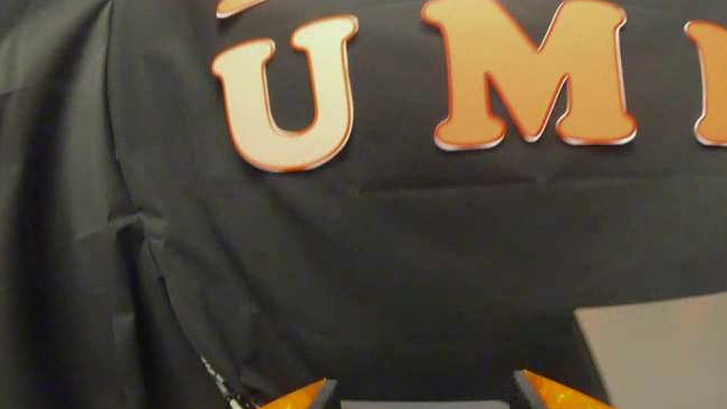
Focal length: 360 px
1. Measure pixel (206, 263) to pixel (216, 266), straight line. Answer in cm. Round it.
It comes to 3cm.
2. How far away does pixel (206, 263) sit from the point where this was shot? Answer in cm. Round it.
83cm or so.
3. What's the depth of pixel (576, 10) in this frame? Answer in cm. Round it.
I'd estimate 48cm.
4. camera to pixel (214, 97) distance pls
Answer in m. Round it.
Estimated at 0.73m.
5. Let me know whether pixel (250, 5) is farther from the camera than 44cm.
Yes.
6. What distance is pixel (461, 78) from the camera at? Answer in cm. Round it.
Somewhere near 58cm.
